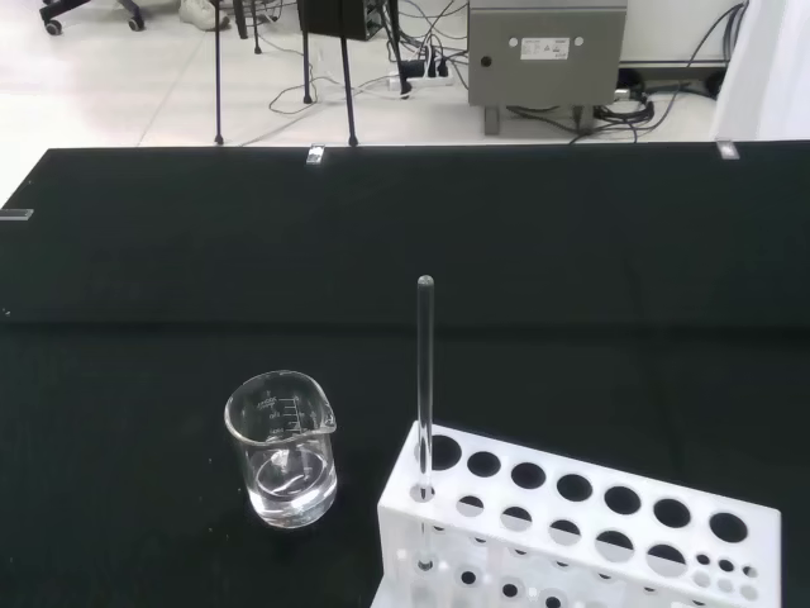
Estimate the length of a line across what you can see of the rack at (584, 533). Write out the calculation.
True size ≈ 23.6 cm
Edge pixels: (379, 514), (780, 514)
Apparent size = 780 - 379 = 401 px
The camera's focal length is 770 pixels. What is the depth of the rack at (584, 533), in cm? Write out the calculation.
Depth = focal length · true size / apparent size = 770 · 23.6 / 401 = 45.3 cm
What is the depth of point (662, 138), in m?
2.415
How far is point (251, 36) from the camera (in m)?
3.146
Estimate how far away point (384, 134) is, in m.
2.525
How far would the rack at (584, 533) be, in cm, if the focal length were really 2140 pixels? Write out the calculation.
Depth = focal length · true size / apparent size = 2140 · 23.6 / 401 = 125.9 cm
